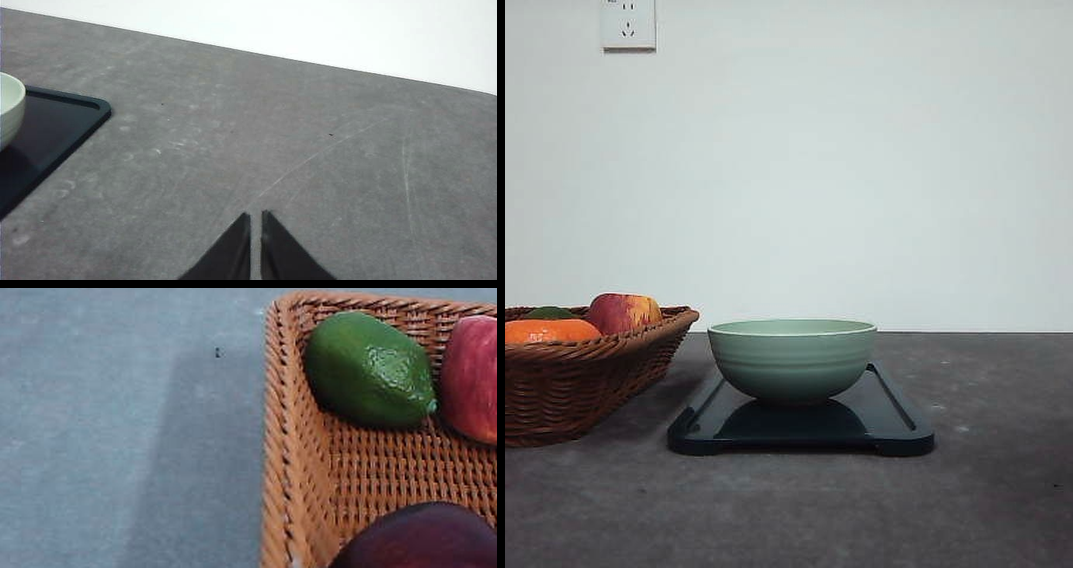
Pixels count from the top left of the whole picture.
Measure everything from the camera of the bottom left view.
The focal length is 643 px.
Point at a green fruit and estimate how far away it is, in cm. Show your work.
Location: (368, 370)
Edge pixels: (307, 338), (435, 410)
Apparent size = sqrt((435 - 307)^2 + (410 - 338)^2) = 147 px
Actual size ≈ 8.4 cm
Depth = focal length * actual size / apparent size = 643 * 8.4 / 147 = 36.7 cm
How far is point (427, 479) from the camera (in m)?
0.342
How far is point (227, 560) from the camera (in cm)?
29.4
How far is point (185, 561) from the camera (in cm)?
29.0
